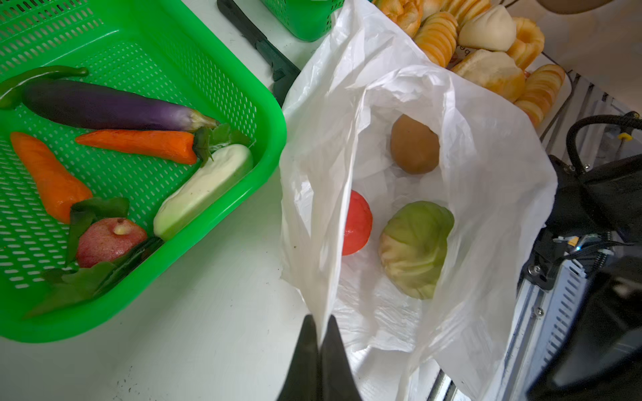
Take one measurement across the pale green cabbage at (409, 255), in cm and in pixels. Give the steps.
Physical span: about 9.6 cm
Edge pixels: (399, 289), (428, 201)
Span in the image = sqrt((428 - 399)^2 + (289 - 201)^2) = 93 px
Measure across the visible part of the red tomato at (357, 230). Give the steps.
Physical span: about 5.9 cm
Edge pixels: (353, 253), (363, 198)
Span in the image = sqrt((363 - 353)^2 + (253 - 198)^2) = 56 px
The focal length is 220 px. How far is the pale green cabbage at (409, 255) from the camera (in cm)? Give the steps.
Depth = focal length * physical span / span in the image = 220 * 9.6 / 93 = 22.7 cm
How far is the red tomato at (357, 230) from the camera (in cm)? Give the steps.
Depth = focal length * physical span / span in the image = 220 * 5.9 / 56 = 23.2 cm
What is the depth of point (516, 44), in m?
0.364
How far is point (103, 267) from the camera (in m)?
0.187
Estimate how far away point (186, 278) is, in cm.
26.1
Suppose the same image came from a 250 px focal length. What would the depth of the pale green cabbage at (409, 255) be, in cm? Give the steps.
Depth = focal length * physical span / span in the image = 250 * 9.6 / 93 = 25.8 cm
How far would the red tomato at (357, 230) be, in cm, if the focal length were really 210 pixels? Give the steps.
Depth = focal length * physical span / span in the image = 210 * 5.9 / 56 = 22.1 cm
